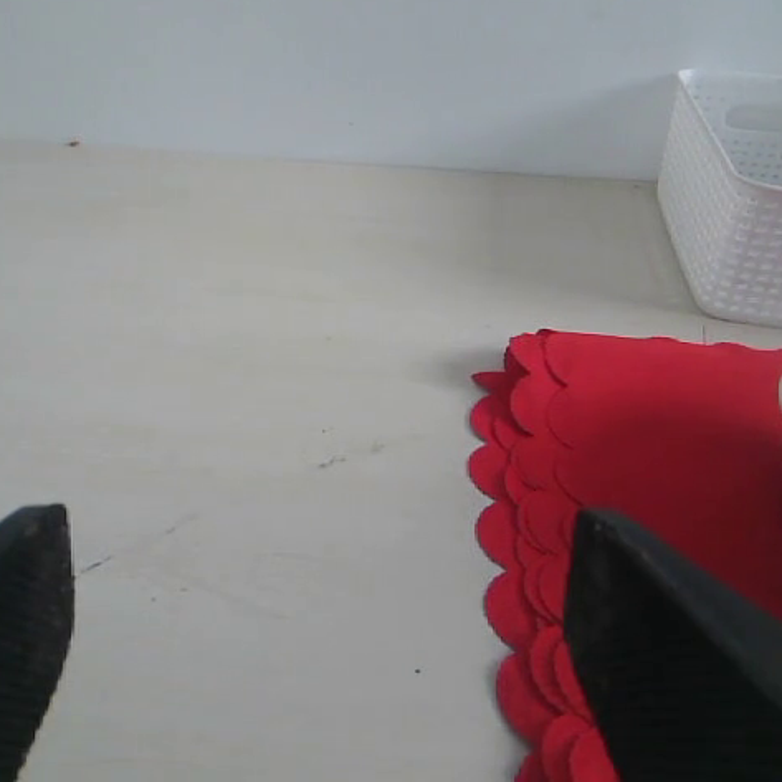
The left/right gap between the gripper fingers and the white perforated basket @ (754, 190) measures 21.2 cm right.
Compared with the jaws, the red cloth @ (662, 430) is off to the right.
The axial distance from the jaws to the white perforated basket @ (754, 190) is 30.4 cm.
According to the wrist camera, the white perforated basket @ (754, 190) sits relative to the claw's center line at 0.3 cm up.
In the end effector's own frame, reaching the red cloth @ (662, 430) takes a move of 14.5 cm right, 8.4 cm down and 21.5 cm forward.
